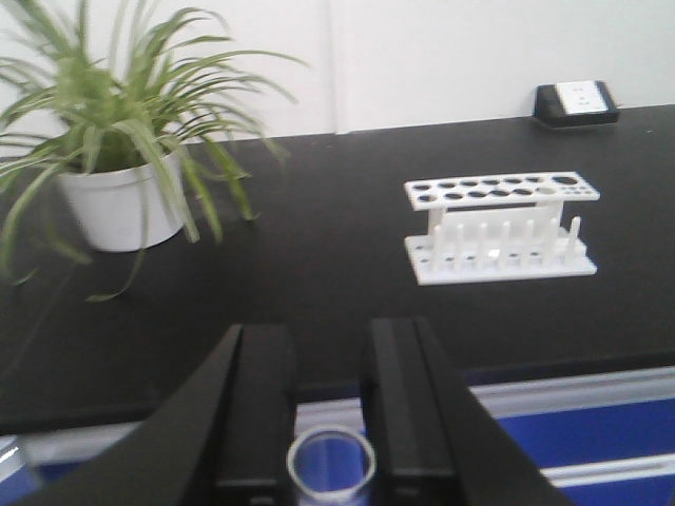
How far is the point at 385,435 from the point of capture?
0.271ft

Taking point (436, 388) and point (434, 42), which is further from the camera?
point (434, 42)

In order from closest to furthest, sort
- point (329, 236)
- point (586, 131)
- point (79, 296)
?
point (79, 296)
point (329, 236)
point (586, 131)

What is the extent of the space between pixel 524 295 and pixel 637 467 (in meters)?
0.250

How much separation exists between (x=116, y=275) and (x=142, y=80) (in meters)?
0.263

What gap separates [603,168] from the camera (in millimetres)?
905

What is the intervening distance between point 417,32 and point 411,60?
0.183 feet

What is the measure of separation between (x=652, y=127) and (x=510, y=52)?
323mm

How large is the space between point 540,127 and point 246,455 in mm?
1148

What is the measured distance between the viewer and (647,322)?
554mm

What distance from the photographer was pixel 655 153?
950mm

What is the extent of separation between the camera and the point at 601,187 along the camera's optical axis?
842 mm

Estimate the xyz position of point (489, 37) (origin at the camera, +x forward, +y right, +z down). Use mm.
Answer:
(1073, 333, -394)

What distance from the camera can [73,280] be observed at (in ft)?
2.218

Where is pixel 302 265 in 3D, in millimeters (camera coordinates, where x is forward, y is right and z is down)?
(682, -34, 48)

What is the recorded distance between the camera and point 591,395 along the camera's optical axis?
0.553 m

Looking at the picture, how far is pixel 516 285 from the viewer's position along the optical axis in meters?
0.620

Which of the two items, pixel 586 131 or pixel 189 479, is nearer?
pixel 189 479

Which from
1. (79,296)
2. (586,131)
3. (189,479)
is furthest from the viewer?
(586,131)

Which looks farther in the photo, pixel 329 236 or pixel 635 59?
pixel 635 59

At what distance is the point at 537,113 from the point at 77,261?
3.129 feet

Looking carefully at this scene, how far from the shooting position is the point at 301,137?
3.664 ft

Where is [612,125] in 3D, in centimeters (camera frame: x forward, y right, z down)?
(108.1, 58.8, -21.2)
